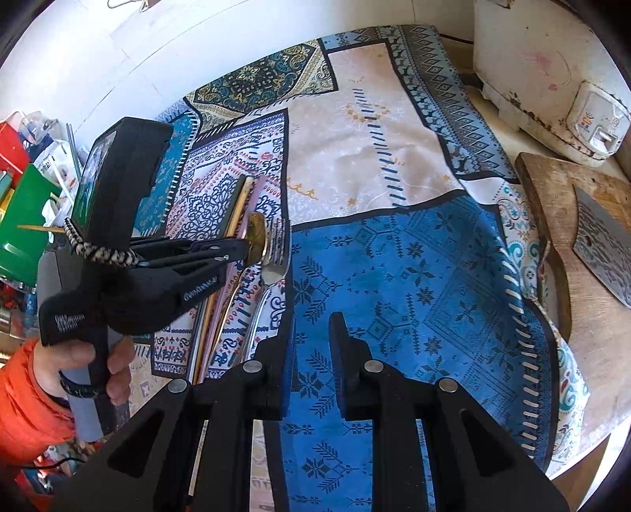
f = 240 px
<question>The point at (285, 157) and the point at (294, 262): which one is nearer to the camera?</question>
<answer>The point at (294, 262), it seems.</answer>
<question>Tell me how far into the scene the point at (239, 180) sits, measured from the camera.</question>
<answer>Estimated at 263 mm.</answer>
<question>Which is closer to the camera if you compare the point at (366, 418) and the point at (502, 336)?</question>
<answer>The point at (366, 418) is nearer.</answer>
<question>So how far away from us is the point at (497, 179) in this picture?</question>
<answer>Roughly 169 mm.</answer>
